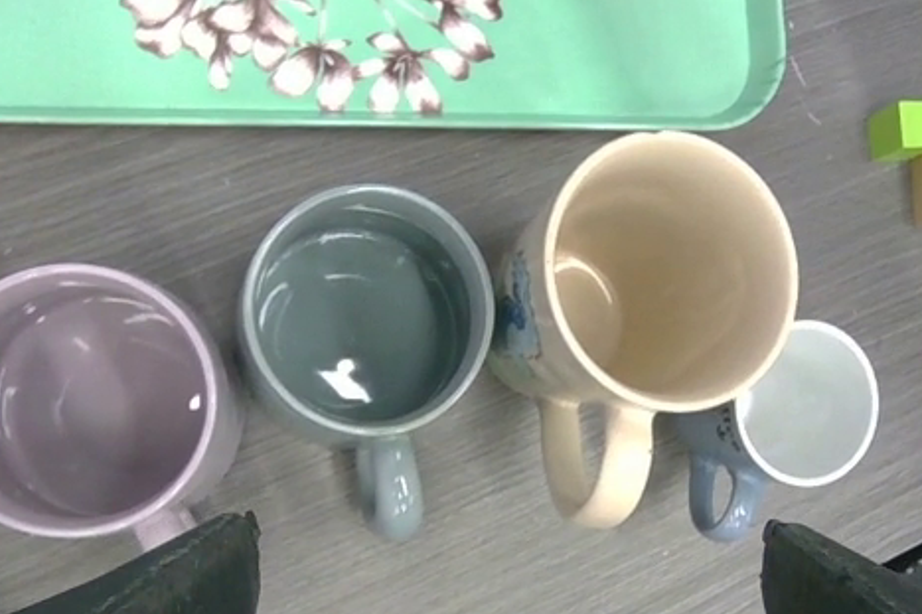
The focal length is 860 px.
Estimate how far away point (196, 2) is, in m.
0.36
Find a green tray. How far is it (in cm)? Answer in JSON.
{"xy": [484, 40], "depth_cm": 40.1}
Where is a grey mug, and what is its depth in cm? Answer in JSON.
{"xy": [368, 289], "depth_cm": 38.5}
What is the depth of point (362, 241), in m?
0.38
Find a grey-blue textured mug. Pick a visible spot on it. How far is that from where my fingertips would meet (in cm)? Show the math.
Where the fingertips would meet: pixel (508, 534), depth ≈ 14.9 cm
Grey-blue textured mug: pixel (786, 437), depth ≈ 38.0 cm
Ahead = object depth - fingertip depth = 38.0 - 14.9 = 23.1 cm
Right of the fingertips ≈ 12.0 cm
Down from the fingertips ≈ -1.5 cm
Total distance = sqrt(ahead^2 + right^2 + down^2) = sqrt(23.1^2 + 12.0^2 + (-1.5)^2) = 26.1 cm
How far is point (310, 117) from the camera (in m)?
0.37
